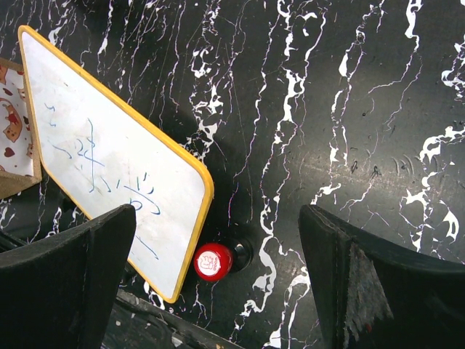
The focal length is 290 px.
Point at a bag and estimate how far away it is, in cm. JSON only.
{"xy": [19, 160], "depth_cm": 44.9}
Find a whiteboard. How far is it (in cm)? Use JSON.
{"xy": [107, 156], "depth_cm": 29.4}
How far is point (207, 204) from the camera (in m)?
0.22
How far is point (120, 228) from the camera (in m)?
0.12
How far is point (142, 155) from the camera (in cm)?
25.2
